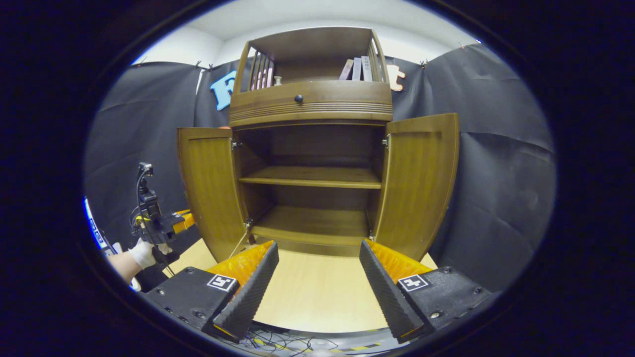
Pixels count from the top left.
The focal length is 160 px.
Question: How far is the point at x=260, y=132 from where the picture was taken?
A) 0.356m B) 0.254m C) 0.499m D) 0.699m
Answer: D

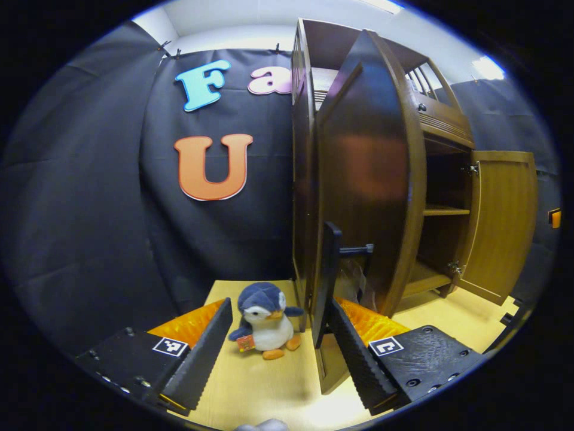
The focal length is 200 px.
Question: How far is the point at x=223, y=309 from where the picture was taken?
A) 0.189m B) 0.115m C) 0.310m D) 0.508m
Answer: B

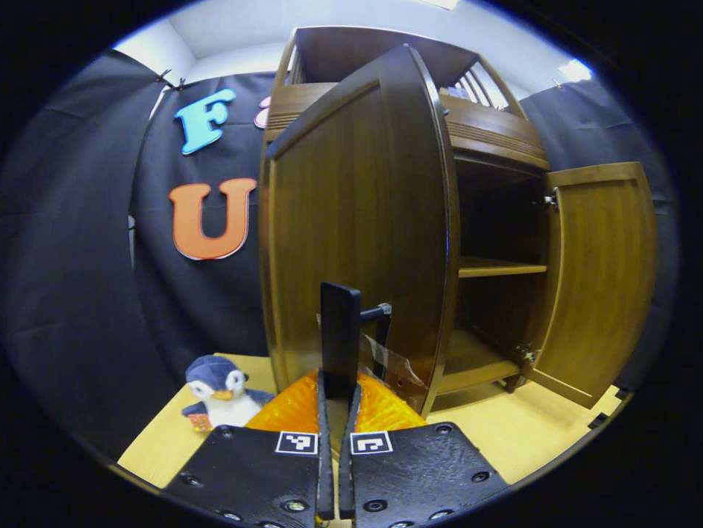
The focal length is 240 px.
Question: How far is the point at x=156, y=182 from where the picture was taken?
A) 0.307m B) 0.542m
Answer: B

